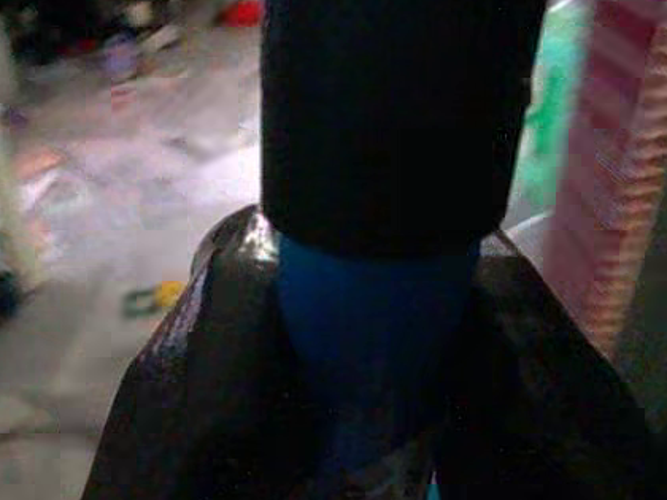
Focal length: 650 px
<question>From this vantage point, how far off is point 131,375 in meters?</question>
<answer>It's about 0.067 metres away.</answer>
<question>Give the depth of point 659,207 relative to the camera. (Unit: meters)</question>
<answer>About 0.601 metres.</answer>
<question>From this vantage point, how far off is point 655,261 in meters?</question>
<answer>Estimated at 0.639 metres.</answer>
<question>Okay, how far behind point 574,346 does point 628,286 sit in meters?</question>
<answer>0.594 metres farther.</answer>
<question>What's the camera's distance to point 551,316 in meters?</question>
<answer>About 0.069 metres.</answer>
